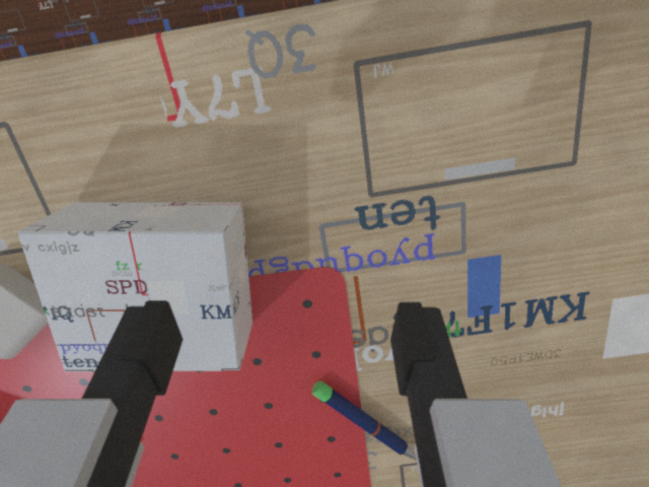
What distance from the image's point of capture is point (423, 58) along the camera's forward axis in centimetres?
16.4

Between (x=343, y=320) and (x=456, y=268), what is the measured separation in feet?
0.23

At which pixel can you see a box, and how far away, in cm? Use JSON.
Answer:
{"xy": [138, 267], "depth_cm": 15.6}

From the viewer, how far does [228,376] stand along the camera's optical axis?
0.759 feet

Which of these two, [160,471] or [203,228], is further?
[160,471]

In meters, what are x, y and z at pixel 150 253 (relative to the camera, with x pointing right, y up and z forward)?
(-0.071, -0.004, 0.154)

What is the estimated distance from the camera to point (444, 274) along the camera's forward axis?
207mm

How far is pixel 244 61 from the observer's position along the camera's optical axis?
6.44 inches

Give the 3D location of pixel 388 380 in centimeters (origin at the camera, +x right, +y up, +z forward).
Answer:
(4.0, -8.6, 23.6)

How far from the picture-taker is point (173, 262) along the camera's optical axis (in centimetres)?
15.6

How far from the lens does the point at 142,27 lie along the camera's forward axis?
0.84 m

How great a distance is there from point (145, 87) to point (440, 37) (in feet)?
0.43

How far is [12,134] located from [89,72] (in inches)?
1.92

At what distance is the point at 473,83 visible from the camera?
0.17 meters

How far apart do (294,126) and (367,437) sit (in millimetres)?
207

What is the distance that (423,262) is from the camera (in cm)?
20.4

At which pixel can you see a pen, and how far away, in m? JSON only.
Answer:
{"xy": [362, 419], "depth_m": 0.236}

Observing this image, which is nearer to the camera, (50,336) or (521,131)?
(521,131)

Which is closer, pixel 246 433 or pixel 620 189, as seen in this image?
pixel 620 189
